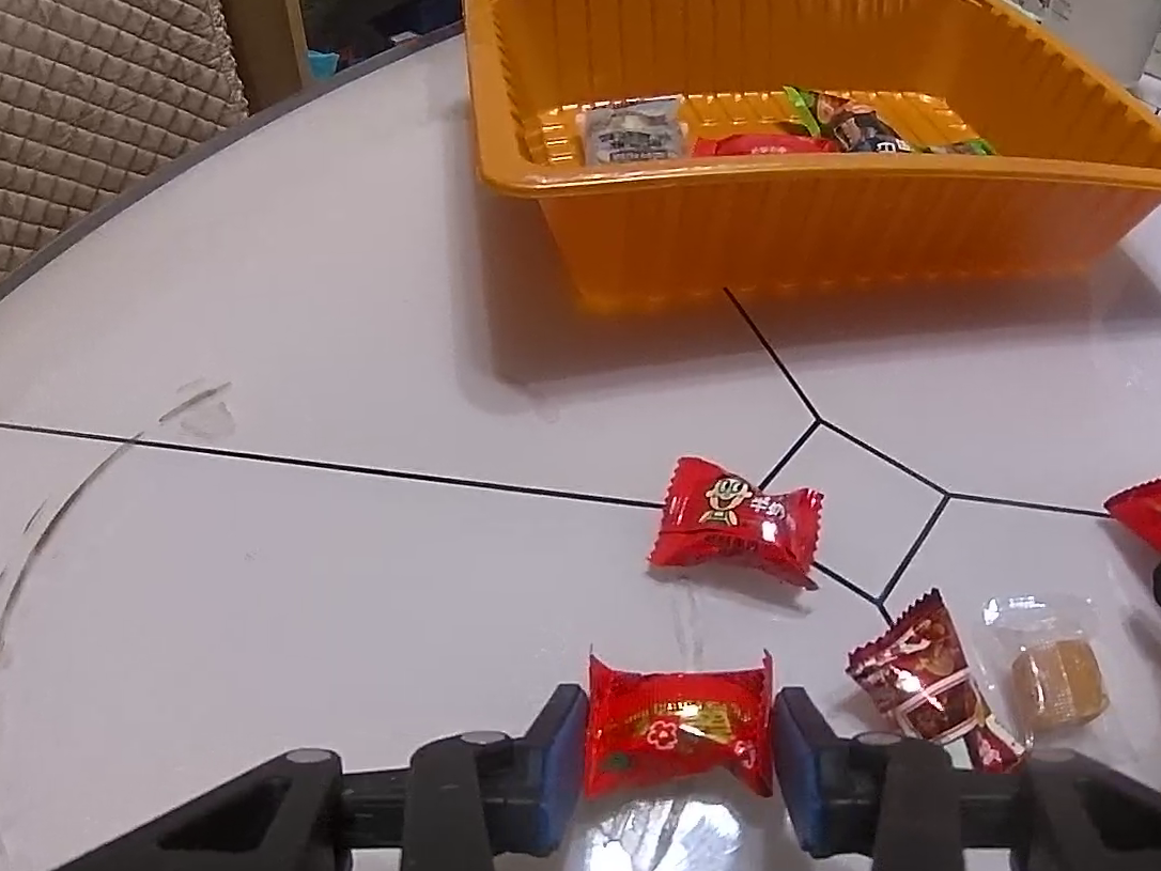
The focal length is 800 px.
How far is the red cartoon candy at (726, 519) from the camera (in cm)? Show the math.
Real span ≈ 4.1 cm
Edge pixels: (662, 510), (819, 532)
Span in pixels = √((819 − 662)² + (532 − 510)²) = 159 px
Depth = focal length × real span ÷ span in pixels = 800 × 4.1 ÷ 159 = 20.6 cm
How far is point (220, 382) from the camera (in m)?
0.24
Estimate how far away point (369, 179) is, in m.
0.32
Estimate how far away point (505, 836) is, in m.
0.10
